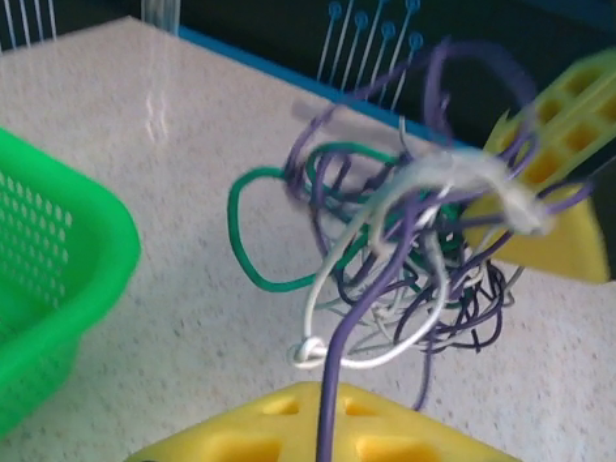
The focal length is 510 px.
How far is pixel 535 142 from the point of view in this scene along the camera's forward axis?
0.452 ft

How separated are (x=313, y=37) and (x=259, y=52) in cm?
9.0

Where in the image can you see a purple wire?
(336, 349)

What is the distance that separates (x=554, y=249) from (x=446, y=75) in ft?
1.70

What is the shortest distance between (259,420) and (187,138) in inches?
17.88

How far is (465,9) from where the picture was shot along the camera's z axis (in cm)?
56.1

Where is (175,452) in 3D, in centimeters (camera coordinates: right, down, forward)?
(-1.7, 2.9, 6.7)

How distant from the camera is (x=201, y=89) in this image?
584 millimetres

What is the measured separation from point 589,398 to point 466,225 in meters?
0.29

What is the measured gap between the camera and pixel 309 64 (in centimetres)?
68.1

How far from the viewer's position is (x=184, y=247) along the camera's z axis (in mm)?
386

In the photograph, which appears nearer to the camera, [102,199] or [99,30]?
[102,199]

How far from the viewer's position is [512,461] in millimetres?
65

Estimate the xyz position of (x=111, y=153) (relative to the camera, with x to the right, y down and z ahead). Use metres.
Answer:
(-0.176, -0.070, 0.456)

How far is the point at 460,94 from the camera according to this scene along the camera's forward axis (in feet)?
2.01

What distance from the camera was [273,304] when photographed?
0.36m

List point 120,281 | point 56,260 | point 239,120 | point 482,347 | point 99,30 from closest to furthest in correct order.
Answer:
point 120,281 → point 56,260 → point 482,347 → point 239,120 → point 99,30

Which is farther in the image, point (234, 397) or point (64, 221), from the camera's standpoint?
point (234, 397)
